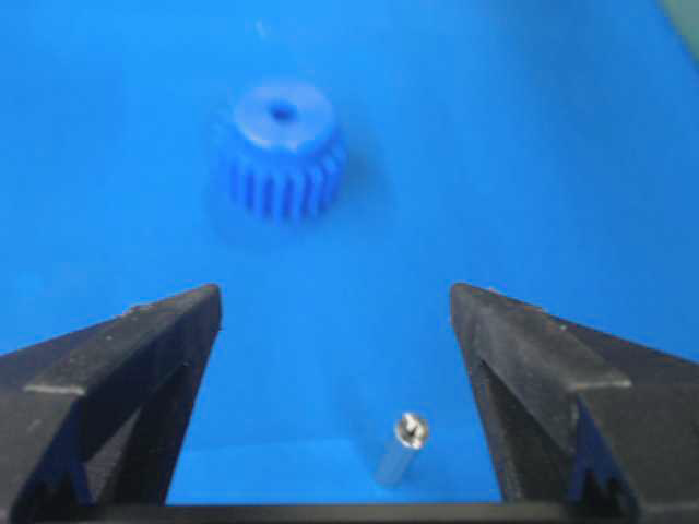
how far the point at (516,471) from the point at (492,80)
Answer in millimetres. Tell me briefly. Roughly 358 millimetres in a straight line.
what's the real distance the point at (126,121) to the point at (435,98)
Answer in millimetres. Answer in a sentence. My estimate is 179 millimetres.
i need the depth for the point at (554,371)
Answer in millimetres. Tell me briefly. Depth: 96 millimetres.
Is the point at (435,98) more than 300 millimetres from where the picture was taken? Yes
